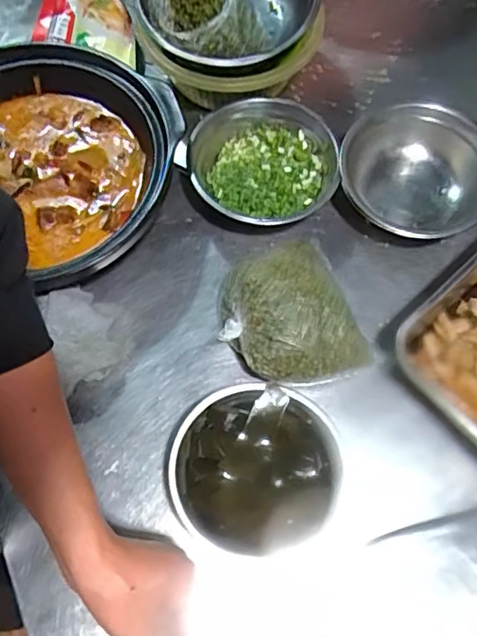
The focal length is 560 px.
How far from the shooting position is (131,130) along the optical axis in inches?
22.64

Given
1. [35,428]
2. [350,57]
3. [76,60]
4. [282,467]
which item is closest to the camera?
[35,428]

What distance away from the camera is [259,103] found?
0.603m

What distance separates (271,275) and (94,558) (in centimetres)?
28.0

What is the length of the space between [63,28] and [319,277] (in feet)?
1.348

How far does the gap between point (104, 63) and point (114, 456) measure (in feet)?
1.301

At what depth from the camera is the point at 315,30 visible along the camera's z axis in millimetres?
651

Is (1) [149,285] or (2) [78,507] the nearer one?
(2) [78,507]

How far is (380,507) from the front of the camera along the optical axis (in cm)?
54.3

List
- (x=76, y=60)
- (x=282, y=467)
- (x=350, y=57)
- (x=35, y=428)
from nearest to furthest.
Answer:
(x=35, y=428), (x=282, y=467), (x=76, y=60), (x=350, y=57)

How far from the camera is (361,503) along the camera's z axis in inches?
21.60

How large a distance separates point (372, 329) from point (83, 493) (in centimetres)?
33.6

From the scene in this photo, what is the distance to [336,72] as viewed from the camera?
696 mm

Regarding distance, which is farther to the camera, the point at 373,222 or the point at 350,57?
the point at 350,57

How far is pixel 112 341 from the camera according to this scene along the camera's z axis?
0.541 meters

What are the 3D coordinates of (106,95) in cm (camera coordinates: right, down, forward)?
(-13.6, -22.9, 57.5)

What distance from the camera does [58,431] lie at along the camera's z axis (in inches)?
14.23

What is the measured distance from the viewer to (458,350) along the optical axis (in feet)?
1.787

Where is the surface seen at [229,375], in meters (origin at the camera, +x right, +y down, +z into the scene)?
(-0.009, 0.057, 0.555)

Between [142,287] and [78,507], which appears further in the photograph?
[142,287]

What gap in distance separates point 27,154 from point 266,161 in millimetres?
253

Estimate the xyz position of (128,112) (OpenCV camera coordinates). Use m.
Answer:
(-0.113, -0.212, 0.574)

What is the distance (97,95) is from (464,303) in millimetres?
434
